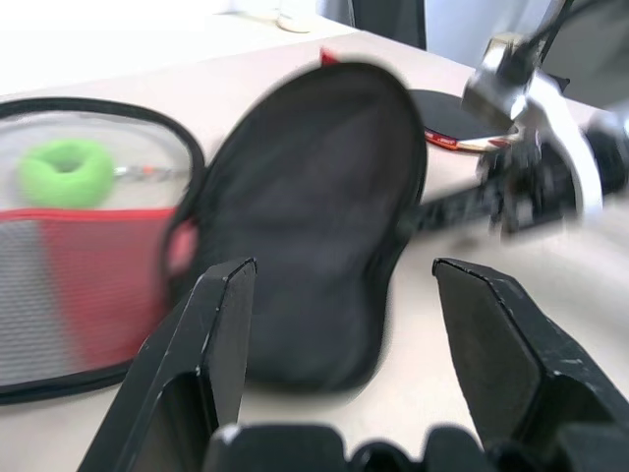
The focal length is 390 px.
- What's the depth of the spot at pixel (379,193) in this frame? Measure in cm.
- 25.9 centimeters.
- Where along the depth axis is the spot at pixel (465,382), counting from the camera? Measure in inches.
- 3.3 inches.
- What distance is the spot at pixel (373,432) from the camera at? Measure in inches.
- 7.1 inches.
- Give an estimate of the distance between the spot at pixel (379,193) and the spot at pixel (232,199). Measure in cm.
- 10.0 centimeters.
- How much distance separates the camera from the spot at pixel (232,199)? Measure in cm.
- 26.4 centimeters.
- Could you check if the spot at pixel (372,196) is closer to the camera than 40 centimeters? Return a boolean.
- True
